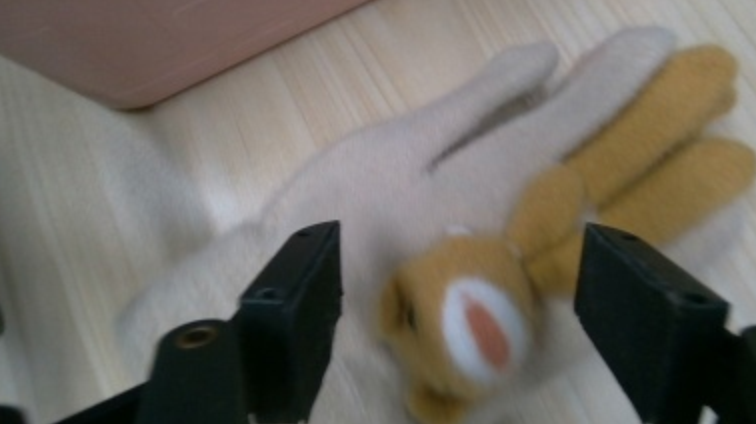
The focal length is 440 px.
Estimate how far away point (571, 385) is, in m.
0.15
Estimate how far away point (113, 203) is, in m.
0.17
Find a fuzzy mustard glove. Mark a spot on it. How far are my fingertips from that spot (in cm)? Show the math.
Where the fingertips would meet: pixel (451, 245), depth ≈ 11.2 cm
Fuzzy mustard glove: pixel (649, 175), depth ≈ 12.8 cm
Forward = object depth - fingertip depth = 12.8 - 11.2 = 1.6 cm
Right of the fingertips ≈ 6.0 cm
Down from the fingertips ≈ -2.0 cm
Straight-line distance = sqrt(forward^2 + right^2 + down^2) = sqrt(1.6^2 + 6.0^2 + (-2.0)^2) = 6.5 cm
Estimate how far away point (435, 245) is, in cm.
13.1
